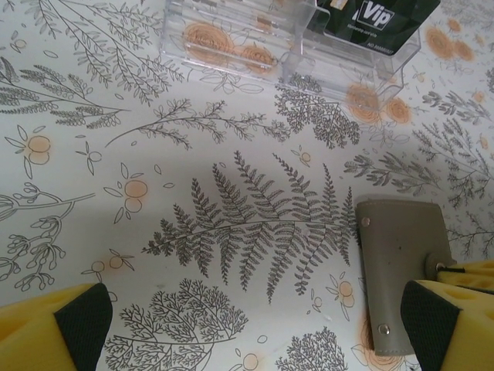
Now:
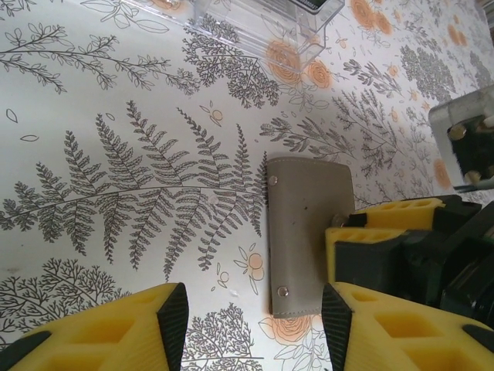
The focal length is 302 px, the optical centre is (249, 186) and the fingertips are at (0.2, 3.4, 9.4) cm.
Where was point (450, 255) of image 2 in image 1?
out of view
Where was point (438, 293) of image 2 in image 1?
out of view
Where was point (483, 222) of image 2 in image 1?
out of view
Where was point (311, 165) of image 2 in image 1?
[401, 206]
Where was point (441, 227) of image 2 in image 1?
out of view
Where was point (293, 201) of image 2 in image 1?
[387, 241]
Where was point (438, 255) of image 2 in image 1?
out of view
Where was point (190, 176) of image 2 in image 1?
[285, 211]
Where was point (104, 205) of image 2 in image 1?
[220, 236]
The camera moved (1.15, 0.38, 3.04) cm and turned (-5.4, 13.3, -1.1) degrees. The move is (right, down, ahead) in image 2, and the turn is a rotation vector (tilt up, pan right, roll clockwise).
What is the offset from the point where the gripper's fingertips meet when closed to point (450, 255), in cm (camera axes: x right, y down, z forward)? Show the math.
In image 1: out of view, so can't triangulate
Estimated depth: about 13.1 cm
Right of the camera = (x - centre x) * depth / focal length = (450 - 249) * 13.1 / 302 = 8.7 cm
Down from the camera = (y - centre y) * depth / focal length = (255 - 186) * 13.1 / 302 = 3.0 cm
From the fingertips = (right, down, depth) - fingertips = (8.7, 3.0, 13.1) - (0.2, 3.4, 9.4) = (8.5, -0.4, 3.7) cm
Between the fingers? no
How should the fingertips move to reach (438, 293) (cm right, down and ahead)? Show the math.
In image 1: out of view, so can't triangulate
Estimated depth: about 13.3 cm
Right of the camera: about 8.5 cm
Down from the camera: about 4.8 cm
From the fingertips = (right, down, depth) - fingertips = (8.5, 4.8, 13.3) - (0.2, 3.4, 9.4) = (8.3, 1.4, 3.9) cm
Between the fingers? no
